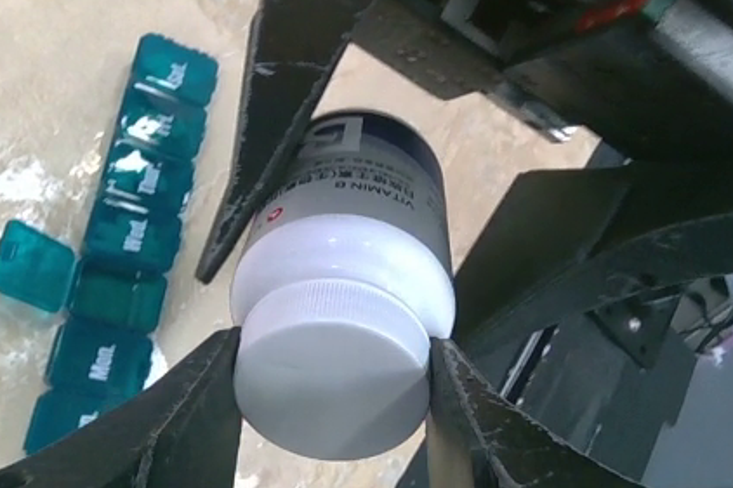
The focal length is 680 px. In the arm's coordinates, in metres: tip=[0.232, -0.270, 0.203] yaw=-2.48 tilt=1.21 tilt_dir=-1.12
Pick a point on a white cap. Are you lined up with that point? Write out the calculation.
White cap: at (330, 370)
Going straight down, the gripper lands at: (333, 344)
Error right in the image ≈ -0.008 m
Error up in the image ≈ -0.007 m
Image right, in the arm's axes = (cos(yaw), sin(yaw)) = (cos(-2.48), sin(-2.48)) = (-0.789, -0.614)
Image up, in the arm's axes = (-sin(yaw), cos(yaw)) = (0.614, -0.789)
Move = error right * image right + error up * image up = -0.008 * (-0.789, -0.614) + (-0.007) * (0.614, -0.789) = (0.002, 0.010) m
New position = tip + move = (0.232, -0.270) + (0.002, 0.010) = (0.234, -0.260) m
Length of the move = sqrt(0.002^2 + 0.010^2) = 0.010 m
Lined up (within 0.02 m)? 0.010 < 0.02, so yes
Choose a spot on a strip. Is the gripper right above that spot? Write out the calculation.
Strip: at (131, 237)
Going straight down, the gripper lands at: (333, 344)
Error right in the image ≈ -0.017 m
Error up in the image ≈ 0.069 m
Image right, in the arm's axes = (cos(yaw), sin(yaw)) = (cos(-2.48), sin(-2.48)) = (-0.789, -0.614)
Image up, in the arm's axes = (-sin(yaw), cos(yaw)) = (0.614, -0.789)
Move = error right * image right + error up * image up = -0.017 * (-0.789, -0.614) + 0.069 * (0.614, -0.789) = (0.056, -0.044) m
New position = tip + move = (0.232, -0.270) + (0.056, -0.044) = (0.288, -0.314) m
Length of the move = sqrt(0.056^2 + (-0.044)^2) = 0.071 m
Lined up (within 0.02 m)? 0.071 >= 0.02, so no
